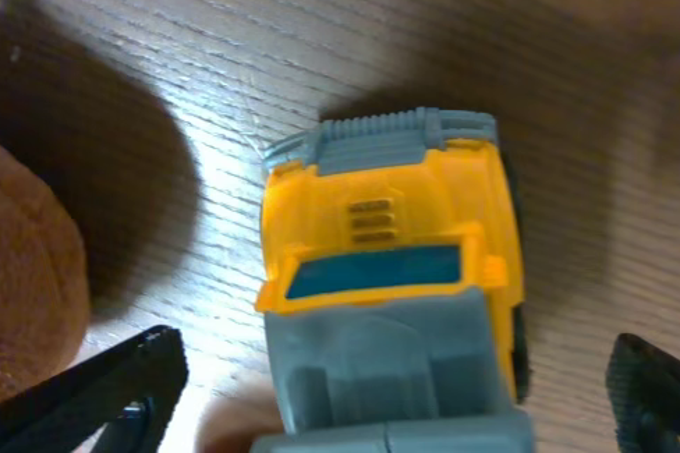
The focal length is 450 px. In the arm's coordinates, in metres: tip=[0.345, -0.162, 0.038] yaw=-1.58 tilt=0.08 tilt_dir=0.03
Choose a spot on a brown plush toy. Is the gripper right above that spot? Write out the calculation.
Brown plush toy: at (4, 272)
Going straight down, the gripper lands at: (389, 366)
Error right in the image ≈ -0.088 m
Error up in the image ≈ 0.014 m
Image right, in the arm's axes = (cos(yaw), sin(yaw)) = (cos(-1.58), sin(-1.58)) = (-0.009, -1.000)
Image up, in the arm's axes = (-sin(yaw), cos(yaw)) = (1.000, -0.009)
Move = error right × image right + error up × image up = -0.088 × (-0.009, -1.000) + 0.014 × (1.000, -0.009) = (0.015, 0.088) m
Target = tip + move = (0.345, -0.162) + (0.015, 0.088) = (0.360, -0.074) m
Length of the move = √(0.015² + 0.088²) = 0.089 m
Lined up (within 0.02 m)? 0.089 ≥ 0.02, so no
